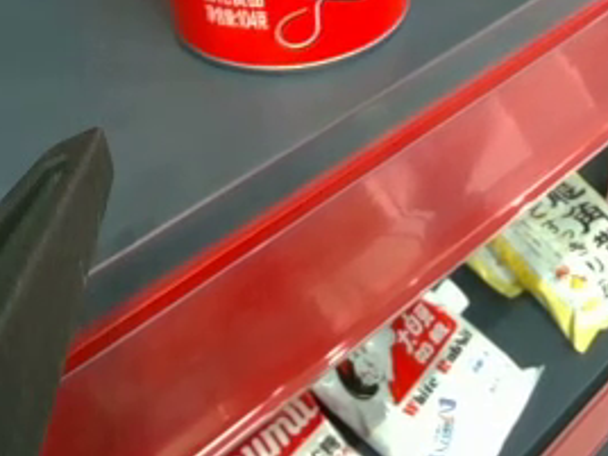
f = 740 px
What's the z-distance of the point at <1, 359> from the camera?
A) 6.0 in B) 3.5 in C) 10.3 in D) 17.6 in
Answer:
B
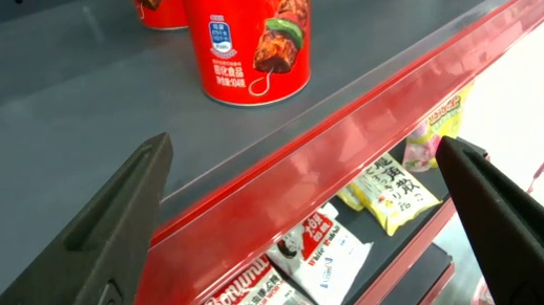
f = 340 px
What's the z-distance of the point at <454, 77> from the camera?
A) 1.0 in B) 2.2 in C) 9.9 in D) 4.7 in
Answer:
C
